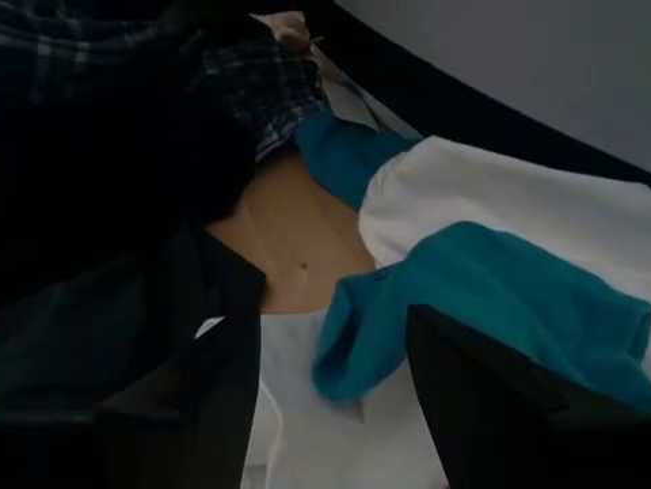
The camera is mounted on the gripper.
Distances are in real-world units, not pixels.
* **distance between the point at (502, 76) and the point at (52, 423):** 20.6 cm.
* **relative depth the point at (483, 33) wrt the point at (52, 423):** 15.7 cm.
* **true distance the point at (483, 33) to the point at (624, 88):** 6.3 cm.
